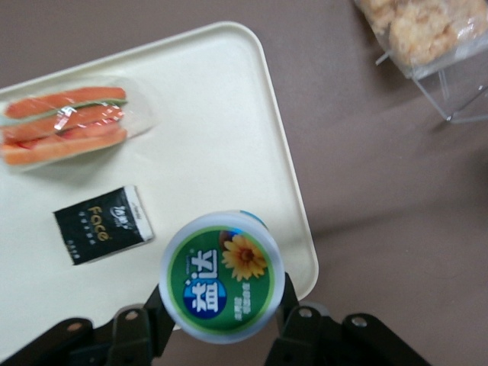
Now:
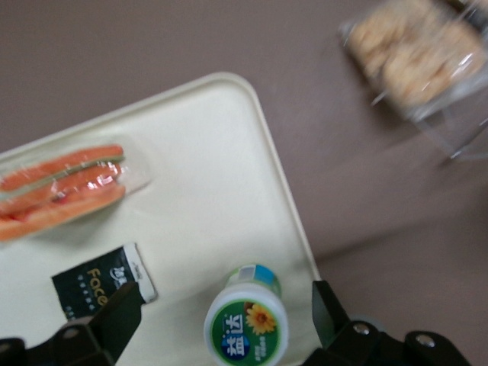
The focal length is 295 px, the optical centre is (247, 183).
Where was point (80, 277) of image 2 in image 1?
[81, 214]
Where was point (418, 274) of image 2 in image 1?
[401, 230]
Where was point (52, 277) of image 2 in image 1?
[55, 213]
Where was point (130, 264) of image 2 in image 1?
[130, 204]
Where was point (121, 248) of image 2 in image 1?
[122, 188]
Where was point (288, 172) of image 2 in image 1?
[287, 126]
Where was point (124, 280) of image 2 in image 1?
[124, 218]
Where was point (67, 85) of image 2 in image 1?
[70, 22]
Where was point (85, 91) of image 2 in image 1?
[89, 30]
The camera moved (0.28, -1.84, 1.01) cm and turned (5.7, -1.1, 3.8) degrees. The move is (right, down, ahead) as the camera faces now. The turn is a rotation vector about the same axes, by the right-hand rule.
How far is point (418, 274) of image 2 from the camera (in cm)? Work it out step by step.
In image 1: (401, 230)
Lens distortion: small
Corrected for the turn = (401, 230) rotated by (-5.7, 1.1, -3.8) degrees = (415, 250)
Shift in y = 250 − 274 = -24 px
Pixels from centre = 250 − 183 = 67 px
Depth = (focal length × move down − pixels from centre × move ahead) ÷ shift = (295 × (-1.84) − 67 × 1.01) ÷ (-24) = (-542.8 − 67.67) ÷ (-24) = -610.47 ÷ (-24) = 25.4 cm
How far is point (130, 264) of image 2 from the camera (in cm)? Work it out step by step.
In image 1: (130, 204)
Lens distortion: small
Corrected for the turn = (130, 204) rotated by (-5.7, 1.1, -3.8) degrees = (138, 241)
Shift in y = 241 − 264 = -23 px
Pixels from centre = 241 − 183 = 58 px
Depth = (focal length × move down − pixels from centre × move ahead) ÷ shift = (295 × (-1.84) − 58 × 1.01) ÷ (-23) = (-542.8 − 58.58) ÷ (-23) = -601.38 ÷ (-23) = 26.1 cm
